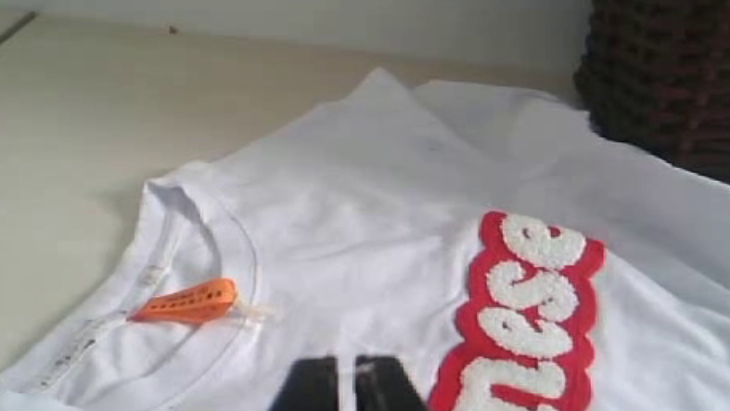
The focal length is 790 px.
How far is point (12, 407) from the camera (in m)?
0.318
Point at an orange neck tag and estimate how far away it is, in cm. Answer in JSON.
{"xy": [199, 304], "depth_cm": 36.2}
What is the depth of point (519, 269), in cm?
39.3
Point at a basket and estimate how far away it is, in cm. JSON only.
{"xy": [717, 59], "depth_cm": 39.4}
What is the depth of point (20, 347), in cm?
35.0
